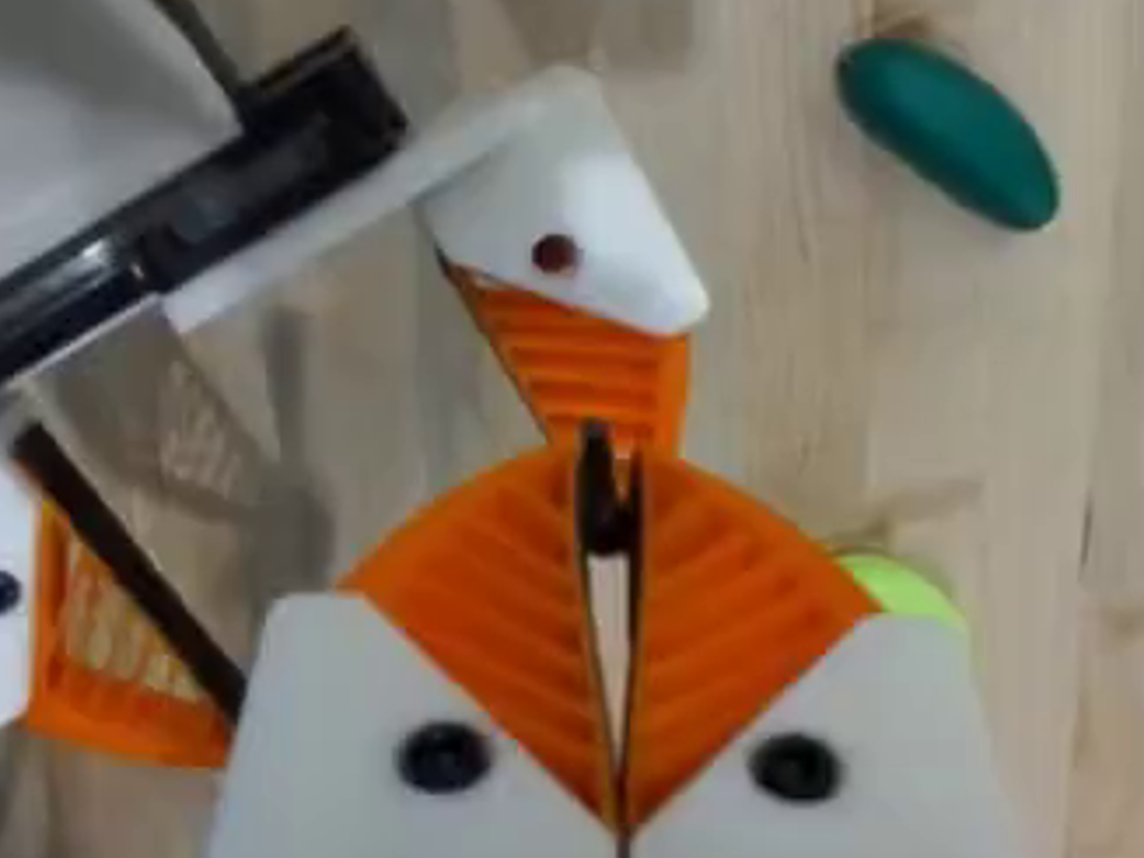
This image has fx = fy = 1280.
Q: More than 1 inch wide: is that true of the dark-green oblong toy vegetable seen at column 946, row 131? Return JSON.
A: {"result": true}
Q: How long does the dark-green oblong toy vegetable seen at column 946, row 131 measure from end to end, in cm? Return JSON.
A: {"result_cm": 9.0}
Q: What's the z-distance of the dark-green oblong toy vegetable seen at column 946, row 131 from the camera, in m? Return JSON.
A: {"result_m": 0.409}
